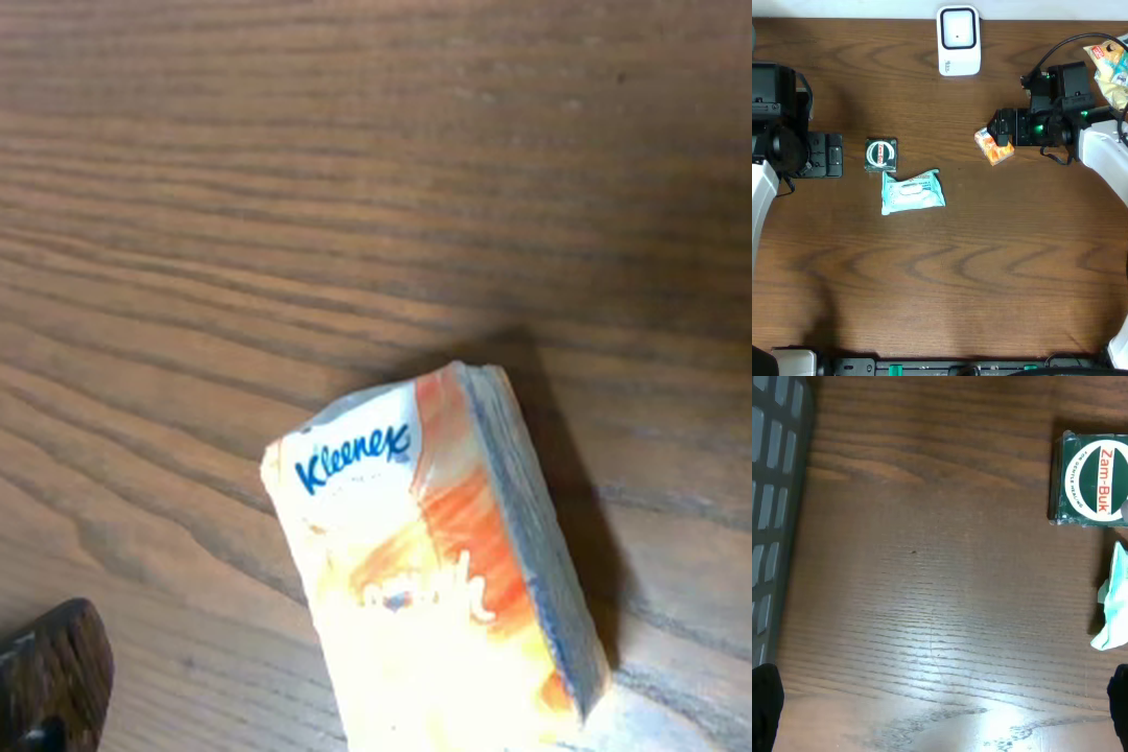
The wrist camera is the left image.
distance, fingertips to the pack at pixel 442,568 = 1.6 inches
